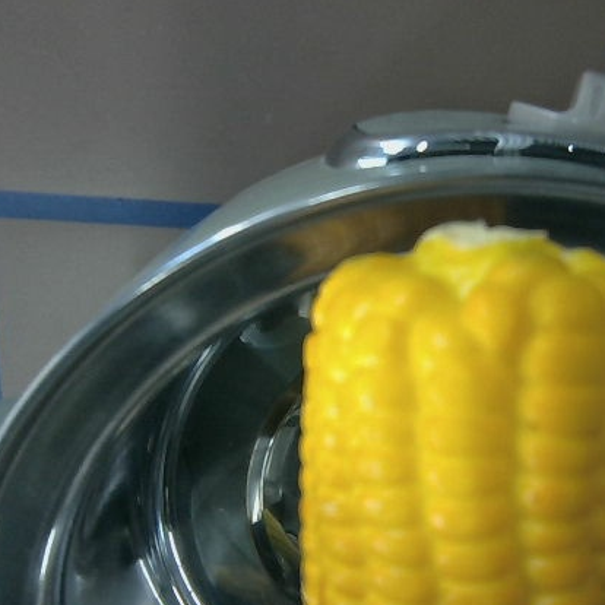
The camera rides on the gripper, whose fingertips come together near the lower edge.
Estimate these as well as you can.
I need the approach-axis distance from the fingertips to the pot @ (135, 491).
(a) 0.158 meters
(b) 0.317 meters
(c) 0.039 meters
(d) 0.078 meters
(c) 0.039 meters

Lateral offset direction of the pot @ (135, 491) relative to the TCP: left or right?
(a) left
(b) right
(a) left

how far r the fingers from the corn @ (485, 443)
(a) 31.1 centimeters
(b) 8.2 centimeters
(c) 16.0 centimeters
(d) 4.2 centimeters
(b) 8.2 centimeters

